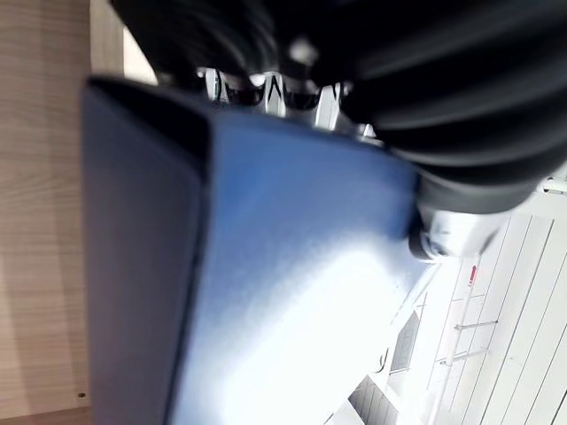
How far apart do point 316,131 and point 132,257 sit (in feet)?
0.159

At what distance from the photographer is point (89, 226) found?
0.069 metres

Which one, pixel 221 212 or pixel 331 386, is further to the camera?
pixel 331 386

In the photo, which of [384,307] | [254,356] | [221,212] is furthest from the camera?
[384,307]

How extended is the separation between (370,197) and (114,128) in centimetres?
5.7

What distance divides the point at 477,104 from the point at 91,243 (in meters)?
0.089

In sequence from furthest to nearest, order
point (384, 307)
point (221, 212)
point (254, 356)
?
point (384, 307) > point (254, 356) > point (221, 212)

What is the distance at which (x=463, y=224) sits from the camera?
6.6cm

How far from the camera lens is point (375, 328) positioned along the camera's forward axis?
0.103 m

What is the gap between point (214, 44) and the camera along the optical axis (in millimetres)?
54

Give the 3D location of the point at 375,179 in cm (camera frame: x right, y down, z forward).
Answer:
(2.0, -0.9, 6.2)

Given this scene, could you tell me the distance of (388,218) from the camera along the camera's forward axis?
0.073 m

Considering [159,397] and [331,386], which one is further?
[331,386]

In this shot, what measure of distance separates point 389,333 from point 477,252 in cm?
5.5

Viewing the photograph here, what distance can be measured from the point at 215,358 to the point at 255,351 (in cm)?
1.2

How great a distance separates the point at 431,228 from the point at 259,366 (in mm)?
61

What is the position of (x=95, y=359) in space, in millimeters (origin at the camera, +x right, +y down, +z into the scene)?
(-64, 47, 88)

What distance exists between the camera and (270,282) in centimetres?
6.0

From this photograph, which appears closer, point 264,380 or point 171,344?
point 171,344

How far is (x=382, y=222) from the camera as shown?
7.2cm

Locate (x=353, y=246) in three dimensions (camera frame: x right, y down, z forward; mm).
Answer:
(17, 8, 71)

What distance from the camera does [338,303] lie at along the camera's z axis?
81mm

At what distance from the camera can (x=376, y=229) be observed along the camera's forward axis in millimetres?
73
